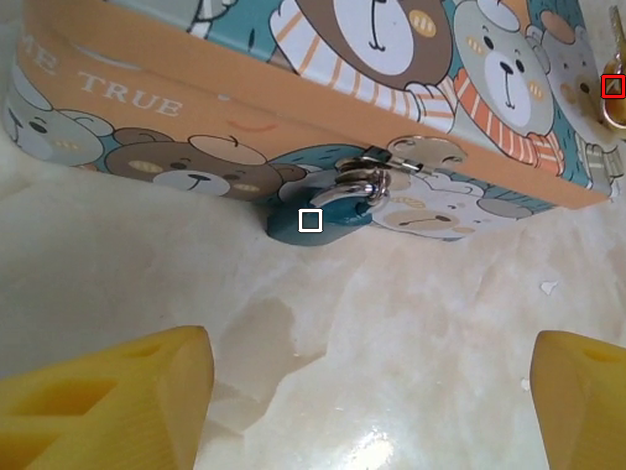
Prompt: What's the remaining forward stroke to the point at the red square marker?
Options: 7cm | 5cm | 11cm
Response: 7cm

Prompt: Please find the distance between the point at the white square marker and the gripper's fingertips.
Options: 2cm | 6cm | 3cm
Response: 6cm

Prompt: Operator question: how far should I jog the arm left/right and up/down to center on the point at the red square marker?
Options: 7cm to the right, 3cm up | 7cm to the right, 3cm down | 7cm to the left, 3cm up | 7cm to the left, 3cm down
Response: 7cm to the right, 3cm up

